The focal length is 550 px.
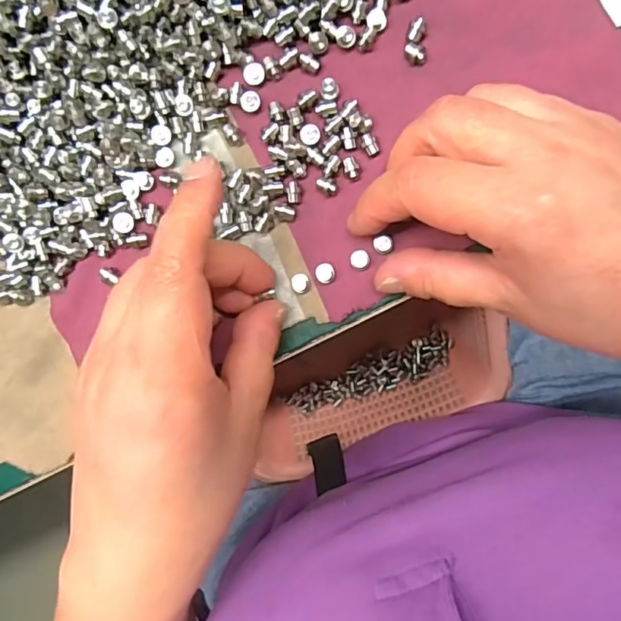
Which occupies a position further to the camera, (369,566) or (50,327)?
(50,327)

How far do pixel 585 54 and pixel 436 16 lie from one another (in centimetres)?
6.0

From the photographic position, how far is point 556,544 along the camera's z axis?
195mm

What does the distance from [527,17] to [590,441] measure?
173mm

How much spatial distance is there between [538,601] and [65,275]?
0.736ft

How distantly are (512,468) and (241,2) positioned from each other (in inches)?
8.61

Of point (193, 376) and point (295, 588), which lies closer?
point (193, 376)

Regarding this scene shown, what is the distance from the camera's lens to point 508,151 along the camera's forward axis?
17.3 centimetres

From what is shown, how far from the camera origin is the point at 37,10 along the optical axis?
216mm

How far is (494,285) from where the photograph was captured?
19.6 cm

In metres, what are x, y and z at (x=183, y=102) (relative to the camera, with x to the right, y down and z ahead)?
(-0.053, -0.087, 0.229)

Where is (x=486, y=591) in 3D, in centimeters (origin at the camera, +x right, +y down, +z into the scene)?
(6.2, 9.8, 19.2)

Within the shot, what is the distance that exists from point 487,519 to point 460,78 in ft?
0.57

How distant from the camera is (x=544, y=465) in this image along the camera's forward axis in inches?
8.73

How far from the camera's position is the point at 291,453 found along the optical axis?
1.497 ft

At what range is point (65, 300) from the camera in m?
0.24

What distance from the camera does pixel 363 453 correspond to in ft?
1.29

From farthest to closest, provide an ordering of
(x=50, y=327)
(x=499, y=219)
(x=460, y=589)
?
(x=50, y=327), (x=460, y=589), (x=499, y=219)

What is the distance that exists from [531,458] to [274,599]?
0.12 m

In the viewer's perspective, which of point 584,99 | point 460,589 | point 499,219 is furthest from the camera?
point 584,99

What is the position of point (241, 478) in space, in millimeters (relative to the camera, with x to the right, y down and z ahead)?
(-25, 61, 198)

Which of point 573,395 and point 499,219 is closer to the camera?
point 499,219

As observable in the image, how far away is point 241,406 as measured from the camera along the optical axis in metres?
0.20
